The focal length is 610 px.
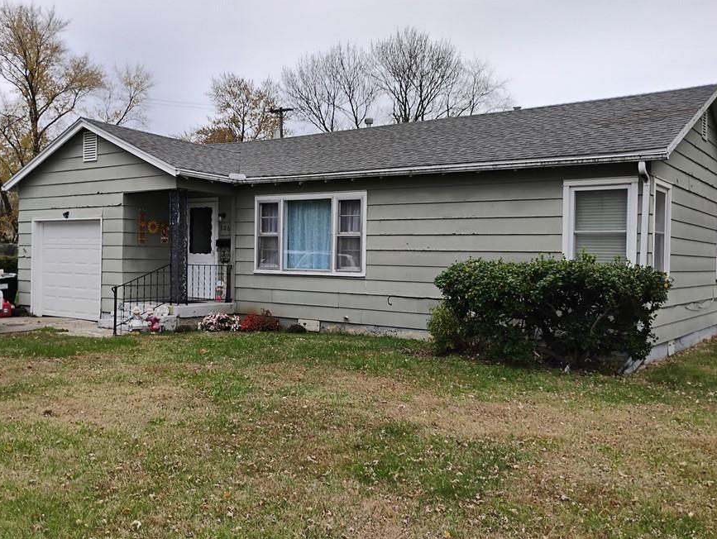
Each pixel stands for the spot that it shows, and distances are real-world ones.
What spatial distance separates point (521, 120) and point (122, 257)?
8.00 m

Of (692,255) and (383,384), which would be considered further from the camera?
(692,255)

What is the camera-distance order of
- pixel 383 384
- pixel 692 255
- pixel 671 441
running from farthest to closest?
1. pixel 692 255
2. pixel 383 384
3. pixel 671 441

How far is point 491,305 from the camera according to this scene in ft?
25.8

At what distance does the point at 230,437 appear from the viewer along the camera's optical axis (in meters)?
4.86

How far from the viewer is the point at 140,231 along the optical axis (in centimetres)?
1227

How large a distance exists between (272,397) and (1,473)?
2548mm

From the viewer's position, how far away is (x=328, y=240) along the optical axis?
36.5ft

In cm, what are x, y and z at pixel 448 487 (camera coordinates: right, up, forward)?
(58, -140, 394)

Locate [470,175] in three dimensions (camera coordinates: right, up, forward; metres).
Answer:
(1.74, 1.46, 9.58)

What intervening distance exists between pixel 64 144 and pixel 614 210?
10833 mm

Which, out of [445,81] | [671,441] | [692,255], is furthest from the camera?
[445,81]

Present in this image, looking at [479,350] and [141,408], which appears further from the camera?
[479,350]

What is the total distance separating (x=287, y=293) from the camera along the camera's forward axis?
11605mm

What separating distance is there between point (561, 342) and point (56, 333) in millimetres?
8262

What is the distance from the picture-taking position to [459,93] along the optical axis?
34393 millimetres

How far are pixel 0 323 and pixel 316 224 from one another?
651cm

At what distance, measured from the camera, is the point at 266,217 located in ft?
39.1

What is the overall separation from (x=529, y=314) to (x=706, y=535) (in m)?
4.63

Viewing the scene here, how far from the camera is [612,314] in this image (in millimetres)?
7601

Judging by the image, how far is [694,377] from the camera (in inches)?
304

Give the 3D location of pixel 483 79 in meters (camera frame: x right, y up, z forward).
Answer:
(7.02, 10.67, 34.57)

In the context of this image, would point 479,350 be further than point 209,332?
No
